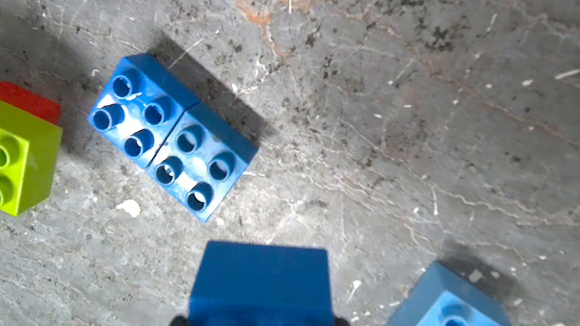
To keep a tool well away from the small blue square brick seen at (145, 100), on which side of the lime-green oblong plastic brick seen at (24, 138) should it wait, left or right in the image?
(A) left (B) right
(A)
If we keep only the pixel columns to the left of the small blue square brick seen at (145, 100)'s center, is the lime-green oblong plastic brick seen at (24, 138)'s center kept?
(A) no (B) yes
(B)
